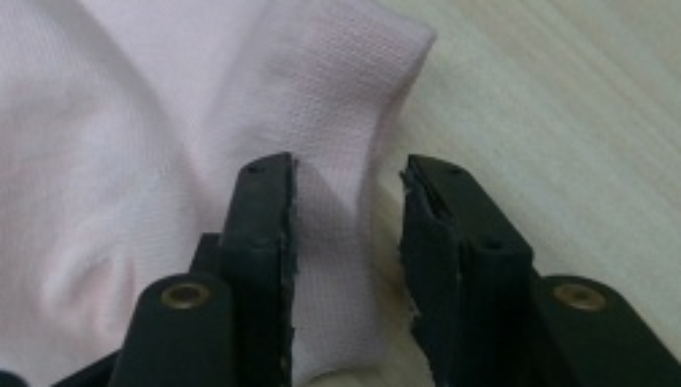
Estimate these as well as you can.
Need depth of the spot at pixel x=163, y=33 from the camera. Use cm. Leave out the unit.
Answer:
10.2
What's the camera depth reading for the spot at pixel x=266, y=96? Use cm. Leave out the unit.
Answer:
9.5
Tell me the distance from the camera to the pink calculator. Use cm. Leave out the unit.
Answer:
No pink calculator in view
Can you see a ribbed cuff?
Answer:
Yes
